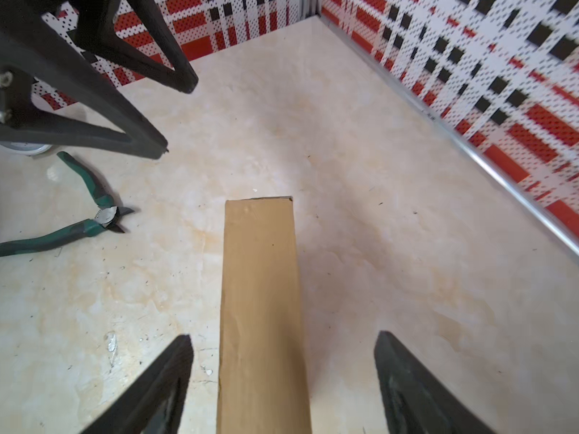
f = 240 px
(1) please estimate depth for the spot at (x=383, y=287)
Say it as you would aloud.
Solution: thirty-one centimetres
(2) What is the depth value of the spot at (x=177, y=53)? Say it as you would aloud.
Solution: sixteen centimetres
(3) Is it the spot at (x=11, y=111) or the spot at (x=470, y=327) that's farther from the camera?
Solution: the spot at (x=470, y=327)
(4) What's the camera depth reading for the spot at (x=513, y=105)? Say it as you would aloud.
Solution: thirty-seven centimetres
(5) Looking at this photo, what's the depth of the spot at (x=464, y=119)? Say it as you would aloud.
Solution: forty-three centimetres
